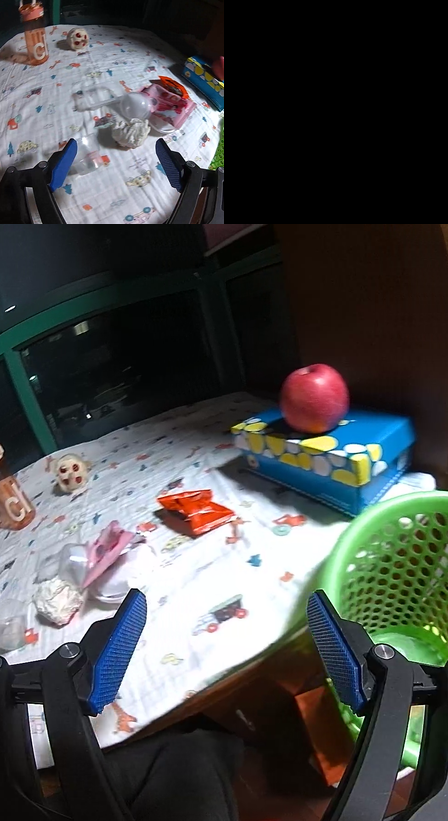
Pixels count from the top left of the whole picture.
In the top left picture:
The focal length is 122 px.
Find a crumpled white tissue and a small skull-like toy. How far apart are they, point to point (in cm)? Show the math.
Crumpled white tissue: pixel (131, 132), depth ≈ 18.7 cm
Small skull-like toy: pixel (77, 39), depth ≈ 36.2 cm
Offset across the image ≈ 32.0 cm
Depth offset = 36.2 - 18.7 = 17.5 cm
Total distance = √(offset across the image² + depth offset²) = √(32.0² + 17.5²) = 36.5 cm
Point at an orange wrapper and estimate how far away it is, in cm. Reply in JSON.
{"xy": [173, 86], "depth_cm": 31.5}
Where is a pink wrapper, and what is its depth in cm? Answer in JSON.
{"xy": [172, 105], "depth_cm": 22.7}
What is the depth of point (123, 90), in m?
0.310
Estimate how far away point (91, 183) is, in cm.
16.9
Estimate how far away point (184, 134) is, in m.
0.252
